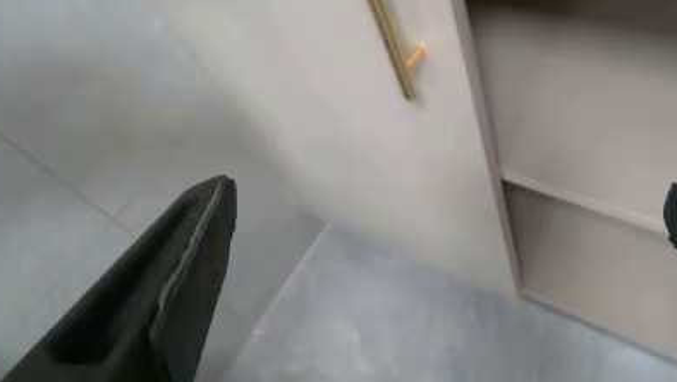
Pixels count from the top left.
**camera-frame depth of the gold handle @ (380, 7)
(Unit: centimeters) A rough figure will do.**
around 38 cm

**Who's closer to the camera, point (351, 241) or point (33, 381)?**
point (33, 381)

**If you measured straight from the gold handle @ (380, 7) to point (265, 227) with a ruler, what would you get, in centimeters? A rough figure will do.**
around 65 cm

